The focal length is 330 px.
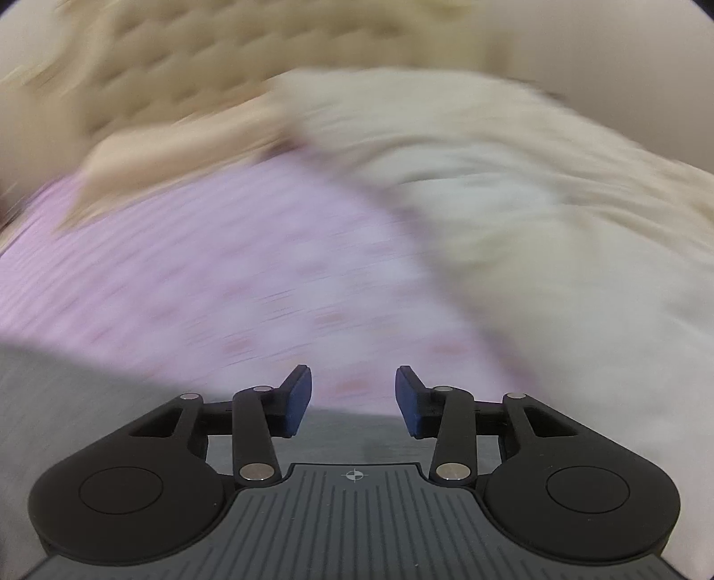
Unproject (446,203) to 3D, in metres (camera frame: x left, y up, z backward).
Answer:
(-0.110, 0.117, -0.375)

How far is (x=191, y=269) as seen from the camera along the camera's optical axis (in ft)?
1.224

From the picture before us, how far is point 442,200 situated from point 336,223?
147mm

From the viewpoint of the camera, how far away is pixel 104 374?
24.9 cm

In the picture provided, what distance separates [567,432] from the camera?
0.067 meters

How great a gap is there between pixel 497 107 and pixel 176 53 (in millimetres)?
1001

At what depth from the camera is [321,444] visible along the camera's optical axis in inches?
8.41

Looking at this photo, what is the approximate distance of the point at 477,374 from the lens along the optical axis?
25.6cm

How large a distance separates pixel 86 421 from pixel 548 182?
618 mm

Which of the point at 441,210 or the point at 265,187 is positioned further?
the point at 265,187

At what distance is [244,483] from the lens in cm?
5.5

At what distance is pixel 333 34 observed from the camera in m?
0.887

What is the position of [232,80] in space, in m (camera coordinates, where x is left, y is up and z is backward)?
(0.403, 0.740, -0.876)

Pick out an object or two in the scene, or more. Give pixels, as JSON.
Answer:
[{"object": "pants", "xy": [67, 393]}]

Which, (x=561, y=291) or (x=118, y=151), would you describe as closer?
(x=561, y=291)

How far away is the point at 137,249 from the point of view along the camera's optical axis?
41.4cm

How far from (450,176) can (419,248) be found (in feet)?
0.369

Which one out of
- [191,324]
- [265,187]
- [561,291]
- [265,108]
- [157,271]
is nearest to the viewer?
[561,291]
